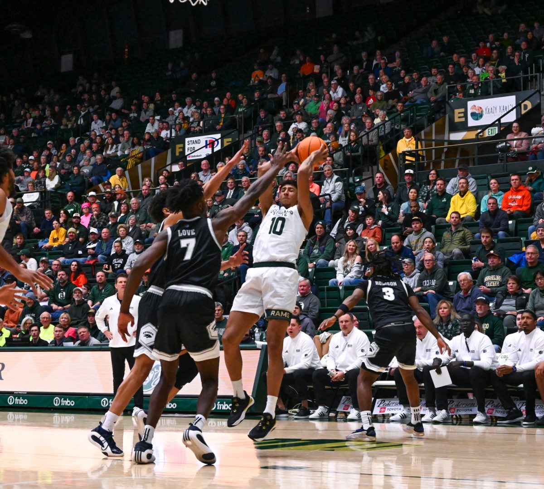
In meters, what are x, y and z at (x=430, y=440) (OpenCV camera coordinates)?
(1.58, 1.95, 7.49)

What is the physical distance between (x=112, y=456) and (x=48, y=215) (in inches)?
599

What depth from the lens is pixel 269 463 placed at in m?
5.55

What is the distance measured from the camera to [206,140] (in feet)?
71.2

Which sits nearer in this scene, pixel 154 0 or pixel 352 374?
pixel 352 374

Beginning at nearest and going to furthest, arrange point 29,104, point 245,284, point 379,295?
point 245,284
point 379,295
point 29,104

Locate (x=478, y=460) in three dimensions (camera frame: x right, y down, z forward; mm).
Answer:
(1597, 1666, 5801)

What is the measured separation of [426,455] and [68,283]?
11577 mm

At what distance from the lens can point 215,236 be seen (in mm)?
5621

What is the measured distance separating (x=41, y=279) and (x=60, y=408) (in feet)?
27.6

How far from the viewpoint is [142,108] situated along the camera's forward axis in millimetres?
25875

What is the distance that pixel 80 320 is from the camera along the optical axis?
578 inches

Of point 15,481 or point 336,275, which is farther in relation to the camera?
point 336,275

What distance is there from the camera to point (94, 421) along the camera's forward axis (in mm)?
10070

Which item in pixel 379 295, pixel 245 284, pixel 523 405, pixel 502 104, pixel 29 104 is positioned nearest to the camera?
pixel 245 284

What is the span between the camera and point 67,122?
2666 cm

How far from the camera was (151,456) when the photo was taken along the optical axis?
5496 millimetres

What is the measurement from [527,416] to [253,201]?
554 cm

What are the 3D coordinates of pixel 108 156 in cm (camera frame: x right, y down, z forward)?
(-516, -277, 2364)

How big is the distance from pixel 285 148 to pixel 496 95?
11.1m

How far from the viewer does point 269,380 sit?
644 cm

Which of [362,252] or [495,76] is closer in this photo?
[362,252]

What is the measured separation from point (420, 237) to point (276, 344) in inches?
279
